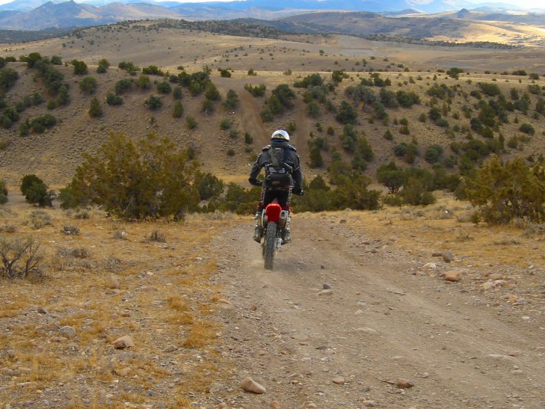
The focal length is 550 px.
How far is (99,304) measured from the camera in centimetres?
716

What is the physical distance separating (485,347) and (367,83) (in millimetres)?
62124

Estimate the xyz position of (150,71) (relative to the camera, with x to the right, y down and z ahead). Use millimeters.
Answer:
(-14373, -15677, 65391)

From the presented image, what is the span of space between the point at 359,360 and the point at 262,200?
5.08m

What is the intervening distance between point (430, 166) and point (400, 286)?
151 feet

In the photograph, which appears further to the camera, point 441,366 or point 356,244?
point 356,244

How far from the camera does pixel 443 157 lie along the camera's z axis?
177 ft

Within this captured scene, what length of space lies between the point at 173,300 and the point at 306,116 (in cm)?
5365

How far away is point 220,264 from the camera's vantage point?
10.1m

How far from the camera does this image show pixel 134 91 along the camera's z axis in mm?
61519

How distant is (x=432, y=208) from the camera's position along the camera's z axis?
1827 cm

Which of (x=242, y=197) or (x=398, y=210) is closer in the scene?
(x=398, y=210)

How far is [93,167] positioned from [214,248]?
638 cm

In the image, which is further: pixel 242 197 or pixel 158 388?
pixel 242 197

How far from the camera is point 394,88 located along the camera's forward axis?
64.9 metres

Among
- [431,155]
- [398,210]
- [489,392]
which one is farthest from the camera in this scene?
[431,155]

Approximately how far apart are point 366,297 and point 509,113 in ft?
198

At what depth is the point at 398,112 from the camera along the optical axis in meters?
60.8

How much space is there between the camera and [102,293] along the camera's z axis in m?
7.75

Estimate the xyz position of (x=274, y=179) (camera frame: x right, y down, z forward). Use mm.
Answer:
(38, -450, 9859)

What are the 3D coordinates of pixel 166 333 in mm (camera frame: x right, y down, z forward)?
(-1216, 1481, 6292)

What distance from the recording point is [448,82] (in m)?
68.5

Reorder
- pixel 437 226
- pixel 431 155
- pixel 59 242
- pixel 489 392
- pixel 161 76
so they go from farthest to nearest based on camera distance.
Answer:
pixel 161 76 → pixel 431 155 → pixel 437 226 → pixel 59 242 → pixel 489 392
